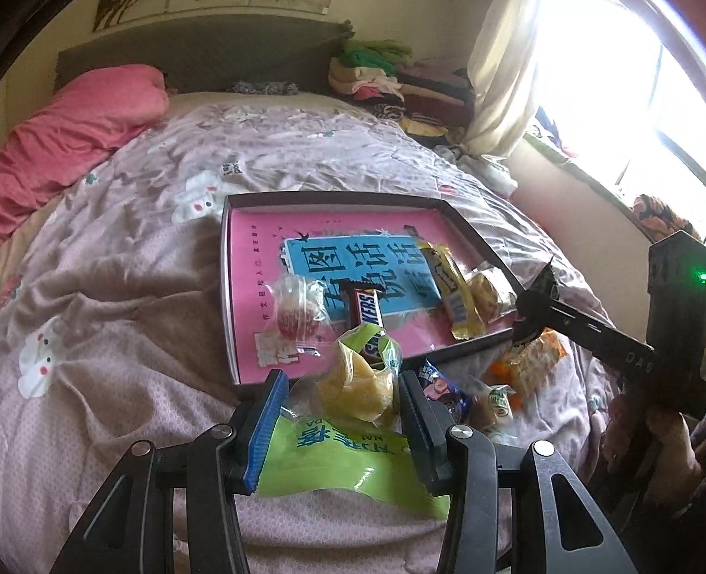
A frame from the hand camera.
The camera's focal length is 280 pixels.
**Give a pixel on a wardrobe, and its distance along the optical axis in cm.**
No wardrobe in view, so I can't say.

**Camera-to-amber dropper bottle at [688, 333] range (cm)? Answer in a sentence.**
I'd need a view that shows the amber dropper bottle, and this one doesn't.

**How much more depth does point [217, 231] have than the green-and-yellow snack bag at [355, 394] (cm)? Answer in a sentence.**
The additional distance from the camera to point [217, 231], beyond the green-and-yellow snack bag at [355, 394], is 17.0 centimetres.

**How much is the distance from the yellow packet at [450, 288] to point [138, 434] (cm)? Answer in a sentence.**
From the yellow packet at [450, 288] to point [138, 434] it is 27.5 centimetres.

**Give the pixel coordinates of an orange bag.**
[527, 362]

